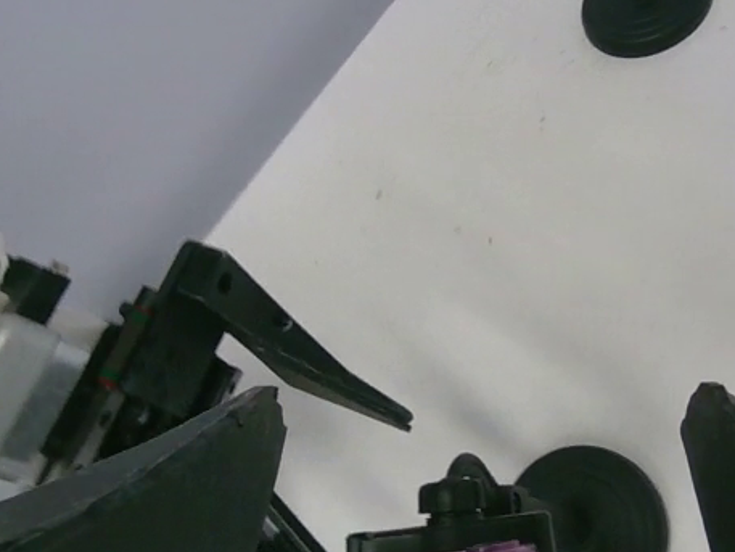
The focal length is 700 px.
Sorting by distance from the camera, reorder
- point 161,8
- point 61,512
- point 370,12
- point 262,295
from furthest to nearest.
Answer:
point 370,12
point 161,8
point 262,295
point 61,512

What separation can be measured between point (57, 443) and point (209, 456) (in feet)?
0.55

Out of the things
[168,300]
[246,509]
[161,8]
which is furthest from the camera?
[161,8]

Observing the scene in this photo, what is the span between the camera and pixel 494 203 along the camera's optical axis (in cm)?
57.4

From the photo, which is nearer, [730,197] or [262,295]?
[262,295]

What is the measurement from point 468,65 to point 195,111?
10.98 inches

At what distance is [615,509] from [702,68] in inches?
13.59

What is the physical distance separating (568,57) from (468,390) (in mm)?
303

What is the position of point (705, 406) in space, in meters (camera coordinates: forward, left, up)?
(0.129, -0.068, -0.026)

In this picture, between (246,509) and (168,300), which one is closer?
(246,509)

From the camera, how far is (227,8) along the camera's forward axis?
711 mm

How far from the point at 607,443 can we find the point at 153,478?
15.79 inches

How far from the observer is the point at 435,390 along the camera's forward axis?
0.53 meters

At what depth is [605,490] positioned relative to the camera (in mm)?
420

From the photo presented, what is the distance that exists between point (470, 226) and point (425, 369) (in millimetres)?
126

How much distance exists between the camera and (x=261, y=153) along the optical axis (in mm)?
797

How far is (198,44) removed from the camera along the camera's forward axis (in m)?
0.71

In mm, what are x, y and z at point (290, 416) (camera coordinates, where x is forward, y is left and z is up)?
(604, 63, -119)

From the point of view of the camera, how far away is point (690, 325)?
44.2 centimetres

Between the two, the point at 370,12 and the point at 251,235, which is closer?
the point at 251,235

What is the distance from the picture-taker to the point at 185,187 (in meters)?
0.77

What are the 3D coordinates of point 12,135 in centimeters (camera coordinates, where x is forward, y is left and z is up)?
(66.6, 29.9, 11.9)

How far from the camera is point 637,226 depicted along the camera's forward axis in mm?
493
